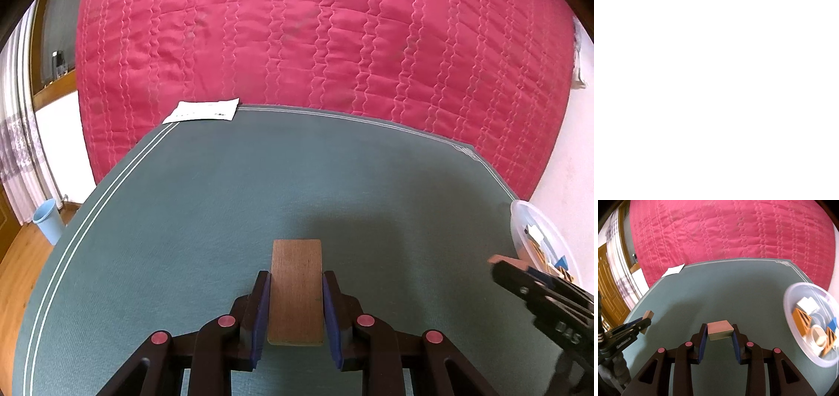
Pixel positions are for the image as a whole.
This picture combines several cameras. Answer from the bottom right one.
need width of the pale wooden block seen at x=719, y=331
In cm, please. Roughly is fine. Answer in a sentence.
To fit around the pale wooden block seen at x=719, y=331, the fingers should spread 3 cm.

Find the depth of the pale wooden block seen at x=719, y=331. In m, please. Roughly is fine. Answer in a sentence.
The distance between the lens and the pale wooden block seen at x=719, y=331 is 0.10 m.

